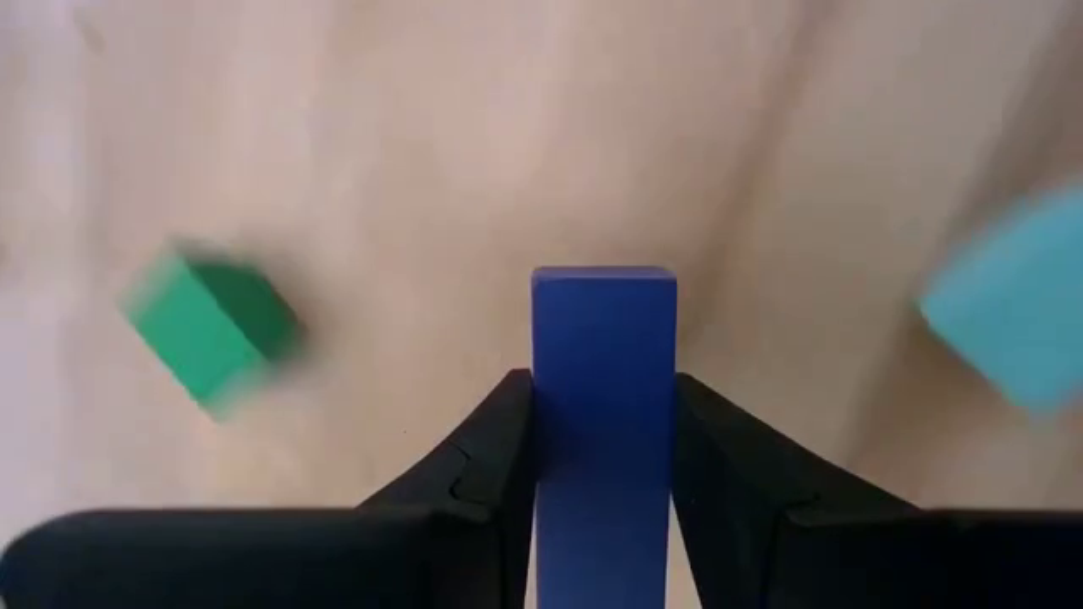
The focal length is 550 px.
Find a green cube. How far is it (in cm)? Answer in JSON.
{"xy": [214, 330], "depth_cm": 14.7}
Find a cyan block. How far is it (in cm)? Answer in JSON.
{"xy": [1016, 322], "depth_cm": 10.5}
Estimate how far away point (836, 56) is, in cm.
11.6
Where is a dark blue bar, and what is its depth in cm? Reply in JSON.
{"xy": [603, 354], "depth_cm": 9.3}
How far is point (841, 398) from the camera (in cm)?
13.3
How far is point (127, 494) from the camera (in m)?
0.201
